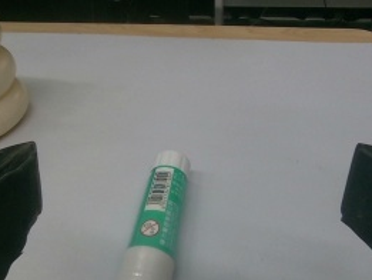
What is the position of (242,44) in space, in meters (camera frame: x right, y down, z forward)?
(0.068, -0.114, 0.379)

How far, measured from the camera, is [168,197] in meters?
0.17

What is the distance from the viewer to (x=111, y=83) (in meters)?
0.32

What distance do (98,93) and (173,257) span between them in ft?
0.68

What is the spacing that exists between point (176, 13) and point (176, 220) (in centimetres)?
187.7

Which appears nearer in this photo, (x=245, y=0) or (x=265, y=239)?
(x=265, y=239)

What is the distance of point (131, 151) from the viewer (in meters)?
0.24

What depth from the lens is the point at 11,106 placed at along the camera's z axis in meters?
0.26

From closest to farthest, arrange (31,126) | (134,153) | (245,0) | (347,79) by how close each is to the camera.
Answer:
1. (134,153)
2. (31,126)
3. (347,79)
4. (245,0)

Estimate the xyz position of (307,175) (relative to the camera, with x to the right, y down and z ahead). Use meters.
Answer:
(0.080, 0.023, 0.215)

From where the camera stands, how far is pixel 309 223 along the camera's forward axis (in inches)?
7.33

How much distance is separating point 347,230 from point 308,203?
0.081 ft

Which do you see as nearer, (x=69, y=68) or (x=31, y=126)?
(x=31, y=126)

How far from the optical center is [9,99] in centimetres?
25.5

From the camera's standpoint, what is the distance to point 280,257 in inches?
6.71

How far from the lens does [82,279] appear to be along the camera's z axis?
164 mm

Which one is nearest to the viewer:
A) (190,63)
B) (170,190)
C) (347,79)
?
(170,190)

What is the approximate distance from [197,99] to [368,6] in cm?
157.7

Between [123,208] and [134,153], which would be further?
[134,153]

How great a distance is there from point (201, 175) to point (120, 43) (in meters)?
0.26

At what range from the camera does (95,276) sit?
16.5 centimetres

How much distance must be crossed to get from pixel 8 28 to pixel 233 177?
0.54 metres

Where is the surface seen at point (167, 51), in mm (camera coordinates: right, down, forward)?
(-23, -107, 376)
